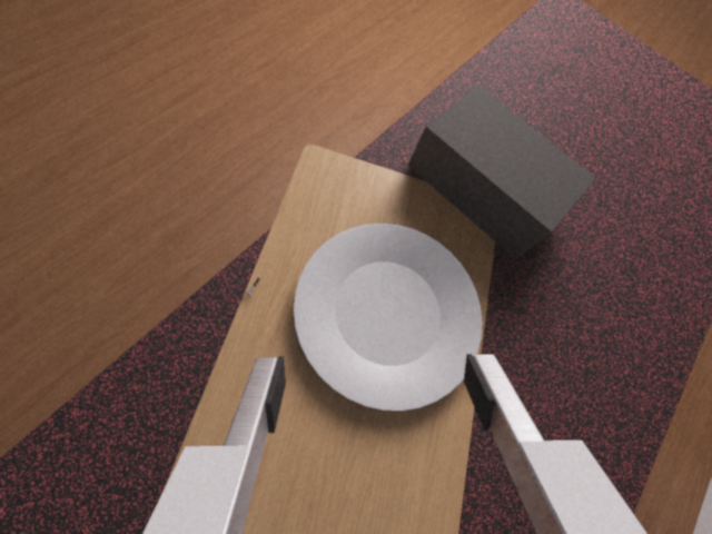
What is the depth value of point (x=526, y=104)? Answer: 26.4 inches
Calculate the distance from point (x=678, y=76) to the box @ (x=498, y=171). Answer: 23.5 inches
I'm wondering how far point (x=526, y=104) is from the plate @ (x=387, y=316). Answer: 18.4 inches
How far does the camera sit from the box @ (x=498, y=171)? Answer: 19.4 inches
